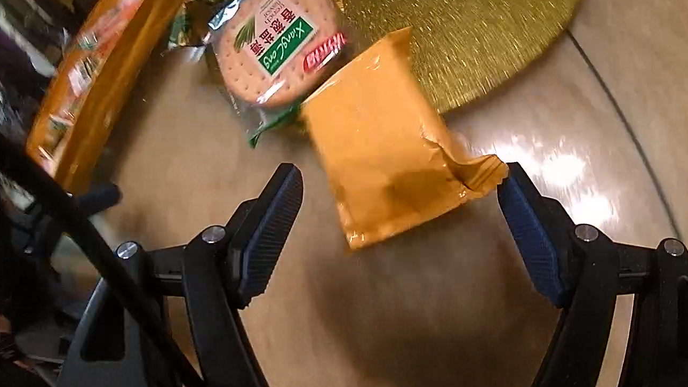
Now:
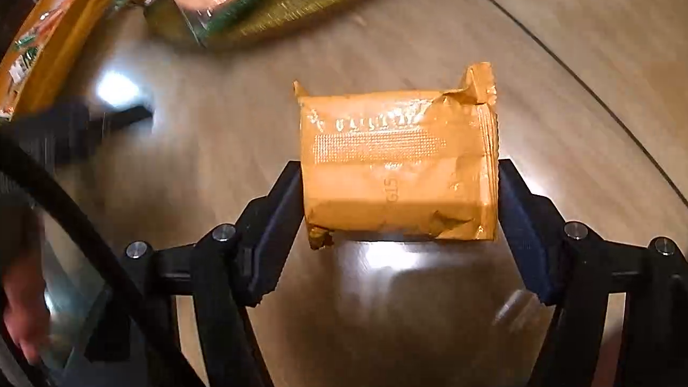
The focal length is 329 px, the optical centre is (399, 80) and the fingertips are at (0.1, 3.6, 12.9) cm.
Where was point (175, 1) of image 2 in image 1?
[222, 77]
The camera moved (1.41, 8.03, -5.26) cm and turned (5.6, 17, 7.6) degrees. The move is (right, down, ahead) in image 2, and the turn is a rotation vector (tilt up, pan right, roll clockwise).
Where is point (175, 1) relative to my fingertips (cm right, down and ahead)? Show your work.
In image 1: (222, 77)
Lens distortion: too large to triangulate
Estimated depth: about 17.9 cm
Right of the camera: about -15.0 cm
Down from the camera: about -5.3 cm
From the fingertips = (right, down, depth) - fingertips = (-15.0, -5.3, 17.9) - (0.1, 3.6, 12.9) = (-15.1, -8.9, 5.0) cm
Is that point where the fingertips would close? no
